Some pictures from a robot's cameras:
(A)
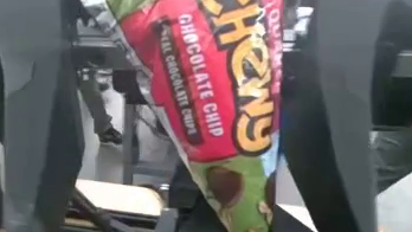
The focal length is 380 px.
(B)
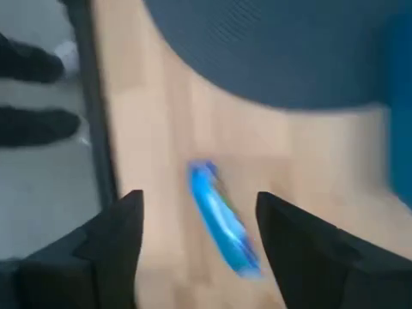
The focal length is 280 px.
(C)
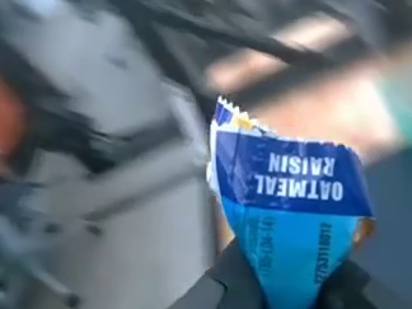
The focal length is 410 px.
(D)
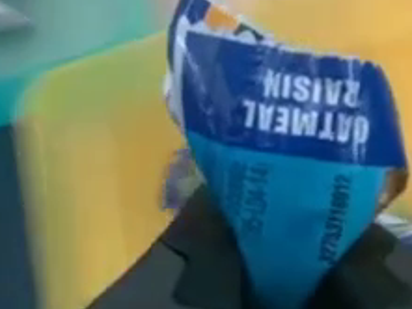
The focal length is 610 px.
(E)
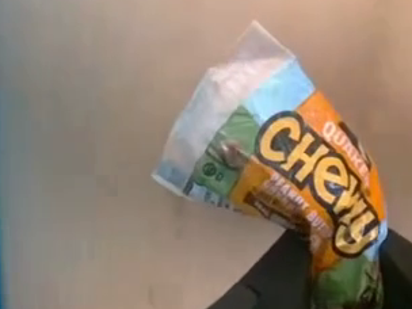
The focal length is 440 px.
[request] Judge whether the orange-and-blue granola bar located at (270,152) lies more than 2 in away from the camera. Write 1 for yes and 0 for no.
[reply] 1
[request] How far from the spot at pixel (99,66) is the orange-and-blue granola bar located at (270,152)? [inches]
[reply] 2.1 in
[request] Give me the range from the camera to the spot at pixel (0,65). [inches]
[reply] 4.7 in
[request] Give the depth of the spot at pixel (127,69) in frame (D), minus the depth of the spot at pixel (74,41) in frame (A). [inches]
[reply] 6.4 in
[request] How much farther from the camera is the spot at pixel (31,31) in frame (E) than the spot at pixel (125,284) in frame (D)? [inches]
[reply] 2.0 in
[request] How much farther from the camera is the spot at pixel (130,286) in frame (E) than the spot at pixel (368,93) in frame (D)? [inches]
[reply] 2.3 in
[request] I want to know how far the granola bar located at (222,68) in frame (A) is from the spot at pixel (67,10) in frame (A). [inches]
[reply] 2.4 in
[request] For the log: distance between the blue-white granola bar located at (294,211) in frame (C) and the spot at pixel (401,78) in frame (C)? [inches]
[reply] 20.7 in
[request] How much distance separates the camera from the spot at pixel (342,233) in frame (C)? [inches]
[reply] 2.8 in
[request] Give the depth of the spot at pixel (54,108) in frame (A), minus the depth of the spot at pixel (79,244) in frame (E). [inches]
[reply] -1.7 in
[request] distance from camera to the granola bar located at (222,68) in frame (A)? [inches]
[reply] 3.0 in
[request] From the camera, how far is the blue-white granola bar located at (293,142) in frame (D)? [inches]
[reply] 2.7 in
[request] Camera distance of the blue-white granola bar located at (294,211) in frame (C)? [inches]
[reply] 2.8 in
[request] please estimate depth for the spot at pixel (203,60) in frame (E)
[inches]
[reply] 4.3 in
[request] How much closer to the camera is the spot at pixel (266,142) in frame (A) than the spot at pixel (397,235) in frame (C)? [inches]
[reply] 13.7 in
